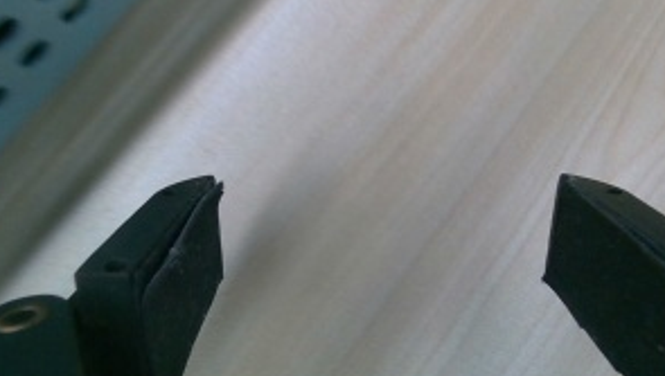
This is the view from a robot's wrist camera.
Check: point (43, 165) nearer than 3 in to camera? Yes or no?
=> No.
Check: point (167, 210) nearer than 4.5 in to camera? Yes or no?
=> Yes.
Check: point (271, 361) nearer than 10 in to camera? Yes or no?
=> Yes.
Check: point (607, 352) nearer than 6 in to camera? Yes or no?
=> Yes.
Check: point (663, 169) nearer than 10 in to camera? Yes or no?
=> Yes.
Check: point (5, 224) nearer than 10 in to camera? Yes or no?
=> Yes.
